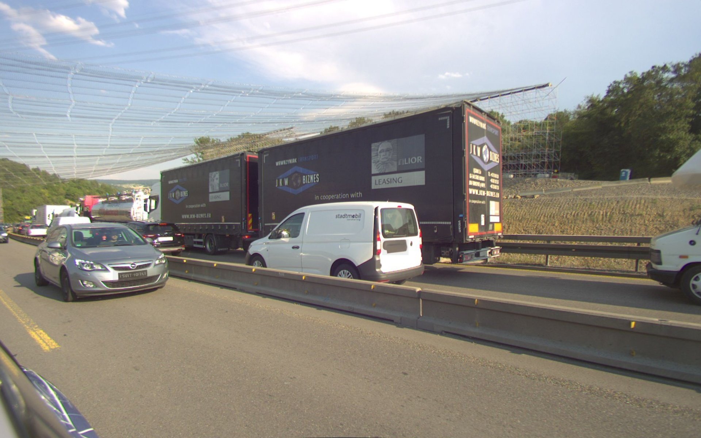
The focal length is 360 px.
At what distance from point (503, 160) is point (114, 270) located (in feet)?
32.6

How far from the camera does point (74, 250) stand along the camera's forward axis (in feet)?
24.9

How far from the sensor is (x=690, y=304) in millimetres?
5813

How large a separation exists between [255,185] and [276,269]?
6620 millimetres

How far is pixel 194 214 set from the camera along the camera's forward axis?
16234 millimetres

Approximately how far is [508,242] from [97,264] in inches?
407

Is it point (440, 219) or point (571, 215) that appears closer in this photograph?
point (440, 219)

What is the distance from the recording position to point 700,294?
583cm

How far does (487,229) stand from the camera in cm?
902

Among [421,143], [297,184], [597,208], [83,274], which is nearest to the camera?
[83,274]

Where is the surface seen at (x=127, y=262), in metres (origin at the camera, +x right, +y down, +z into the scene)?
(-4.71, 0.95, 7.88)

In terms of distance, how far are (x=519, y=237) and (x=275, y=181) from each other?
308 inches

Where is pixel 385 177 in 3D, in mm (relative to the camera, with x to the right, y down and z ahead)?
(1065, -1029, 9498)

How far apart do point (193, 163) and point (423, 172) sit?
1160cm

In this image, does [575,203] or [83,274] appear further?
[575,203]

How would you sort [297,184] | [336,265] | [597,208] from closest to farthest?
1. [336,265]
2. [297,184]
3. [597,208]

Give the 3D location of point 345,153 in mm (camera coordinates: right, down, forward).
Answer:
(23, -1786, 10449)

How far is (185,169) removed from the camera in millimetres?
17146

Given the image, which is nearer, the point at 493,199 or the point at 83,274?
the point at 83,274

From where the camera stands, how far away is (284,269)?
7.82 m

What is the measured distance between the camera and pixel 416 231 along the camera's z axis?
6662mm

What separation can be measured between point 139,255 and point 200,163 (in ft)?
27.4

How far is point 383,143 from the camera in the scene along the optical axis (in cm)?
952
